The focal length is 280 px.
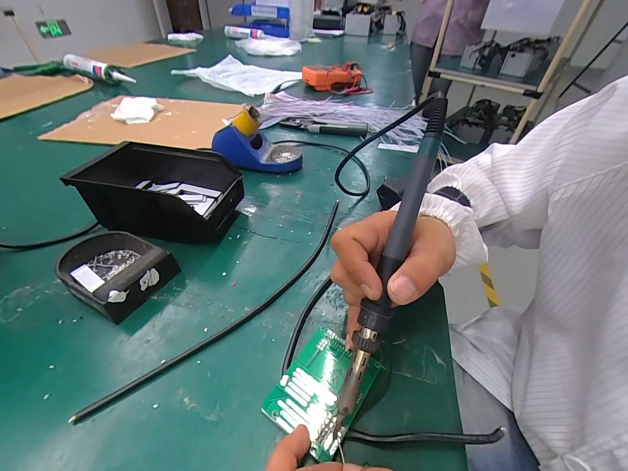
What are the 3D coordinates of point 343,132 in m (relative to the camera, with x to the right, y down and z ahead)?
(0.065, -0.223, 0.601)

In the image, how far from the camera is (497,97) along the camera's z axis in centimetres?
226.1

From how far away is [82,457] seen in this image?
0.187 m

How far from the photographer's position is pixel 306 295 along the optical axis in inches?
11.31

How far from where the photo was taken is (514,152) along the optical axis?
0.316m

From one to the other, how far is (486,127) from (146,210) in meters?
2.130

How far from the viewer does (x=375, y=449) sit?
0.642 ft

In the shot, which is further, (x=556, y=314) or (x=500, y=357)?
(x=500, y=357)

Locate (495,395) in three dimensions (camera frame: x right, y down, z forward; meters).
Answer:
(0.220, 0.194, 0.336)

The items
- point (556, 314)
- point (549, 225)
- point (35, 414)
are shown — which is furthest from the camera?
point (556, 314)

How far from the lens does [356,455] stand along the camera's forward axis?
0.193 meters

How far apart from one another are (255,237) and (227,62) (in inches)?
32.86

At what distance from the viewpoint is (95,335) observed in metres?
0.253

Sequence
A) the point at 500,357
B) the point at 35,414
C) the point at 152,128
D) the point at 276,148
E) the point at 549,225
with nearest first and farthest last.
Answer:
the point at 35,414 → the point at 549,225 → the point at 500,357 → the point at 276,148 → the point at 152,128

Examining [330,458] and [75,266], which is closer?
[330,458]

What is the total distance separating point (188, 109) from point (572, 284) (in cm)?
74.6

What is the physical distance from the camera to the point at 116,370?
9.04 inches

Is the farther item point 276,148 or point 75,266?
point 276,148

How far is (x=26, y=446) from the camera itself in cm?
19.2

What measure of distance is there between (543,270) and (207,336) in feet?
1.111

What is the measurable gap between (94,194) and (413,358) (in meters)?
0.373

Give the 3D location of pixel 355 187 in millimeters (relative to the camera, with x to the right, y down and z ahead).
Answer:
(67, -78, 451)

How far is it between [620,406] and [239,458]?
0.279 meters
